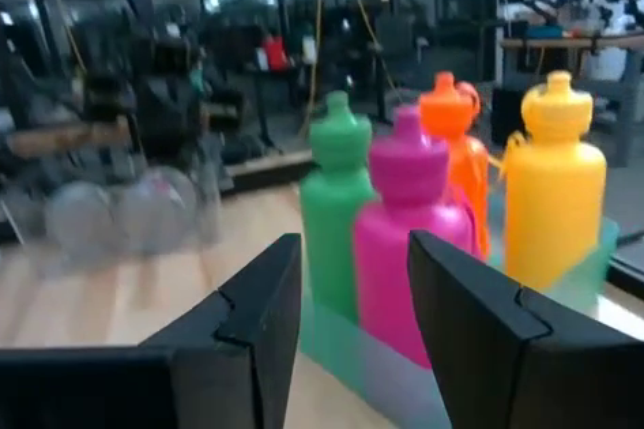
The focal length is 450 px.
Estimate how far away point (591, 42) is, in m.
2.801
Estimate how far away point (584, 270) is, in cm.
34.9
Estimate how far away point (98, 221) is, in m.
0.539
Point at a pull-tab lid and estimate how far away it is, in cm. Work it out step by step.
Pixel: (557, 106)
Endpoints: (556, 71), (556, 138)
Apparent size = 138 − 71 = 67 px
Physical size ≈ 5.2 cm
Distance = focal length × physical size ÷ apparent size = 450 × 5.2 ÷ 67 = 34.9 cm
